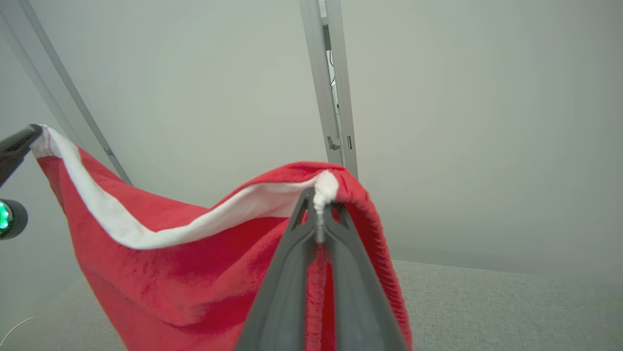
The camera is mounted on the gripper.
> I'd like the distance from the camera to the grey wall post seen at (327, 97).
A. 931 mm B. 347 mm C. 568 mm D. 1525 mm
C
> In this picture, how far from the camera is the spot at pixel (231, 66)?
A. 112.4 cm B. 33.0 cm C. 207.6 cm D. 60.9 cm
D
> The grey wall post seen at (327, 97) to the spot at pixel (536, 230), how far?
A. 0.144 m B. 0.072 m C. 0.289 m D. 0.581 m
D
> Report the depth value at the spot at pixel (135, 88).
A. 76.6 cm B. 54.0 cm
A
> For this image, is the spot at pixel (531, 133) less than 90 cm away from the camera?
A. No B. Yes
B
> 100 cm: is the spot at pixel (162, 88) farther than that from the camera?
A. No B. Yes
A
